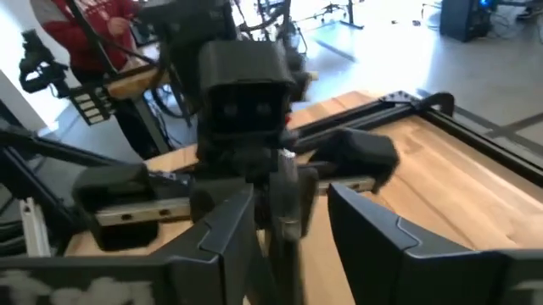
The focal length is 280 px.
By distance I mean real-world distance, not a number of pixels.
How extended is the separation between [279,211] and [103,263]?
112 millimetres

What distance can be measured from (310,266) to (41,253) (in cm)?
43.2

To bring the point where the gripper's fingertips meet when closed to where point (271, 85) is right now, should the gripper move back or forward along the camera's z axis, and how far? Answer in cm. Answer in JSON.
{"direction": "forward", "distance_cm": 3.4}

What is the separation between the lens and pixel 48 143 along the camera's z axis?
0.432 metres

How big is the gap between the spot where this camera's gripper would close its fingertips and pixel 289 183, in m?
0.038

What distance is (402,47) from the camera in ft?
10.015

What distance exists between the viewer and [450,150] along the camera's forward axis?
46.7 centimetres

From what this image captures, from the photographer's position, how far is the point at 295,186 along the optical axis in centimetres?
14.6

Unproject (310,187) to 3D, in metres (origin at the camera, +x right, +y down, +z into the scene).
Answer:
(0.023, 0.021, 0.155)

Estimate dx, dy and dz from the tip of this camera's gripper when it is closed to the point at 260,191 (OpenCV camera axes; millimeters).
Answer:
(-16, 6, 58)

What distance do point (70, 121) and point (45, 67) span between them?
8.386 ft

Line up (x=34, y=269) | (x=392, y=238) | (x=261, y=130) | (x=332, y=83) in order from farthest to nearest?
(x=332, y=83), (x=261, y=130), (x=392, y=238), (x=34, y=269)

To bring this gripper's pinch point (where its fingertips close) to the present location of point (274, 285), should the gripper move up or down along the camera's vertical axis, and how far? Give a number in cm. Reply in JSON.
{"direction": "down", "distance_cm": 4.2}

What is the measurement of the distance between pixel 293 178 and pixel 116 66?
1.639m

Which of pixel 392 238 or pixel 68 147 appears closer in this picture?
pixel 392 238

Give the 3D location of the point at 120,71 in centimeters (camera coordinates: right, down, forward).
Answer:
(-79.5, -42.5, 147.0)

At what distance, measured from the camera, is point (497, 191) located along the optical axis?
38.0cm

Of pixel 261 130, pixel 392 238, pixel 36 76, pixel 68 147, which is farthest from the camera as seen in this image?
pixel 36 76

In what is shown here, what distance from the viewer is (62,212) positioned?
0.492m

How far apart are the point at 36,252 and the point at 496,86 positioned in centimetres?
267.0

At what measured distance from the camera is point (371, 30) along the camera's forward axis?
3.738 metres

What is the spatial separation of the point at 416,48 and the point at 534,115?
4.989 feet

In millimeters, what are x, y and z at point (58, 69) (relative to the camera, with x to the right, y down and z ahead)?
(-1063, -408, 1376)

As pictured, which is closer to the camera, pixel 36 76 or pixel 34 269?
pixel 34 269

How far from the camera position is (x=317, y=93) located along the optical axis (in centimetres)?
258.9

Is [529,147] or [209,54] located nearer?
[209,54]

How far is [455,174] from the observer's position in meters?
0.422
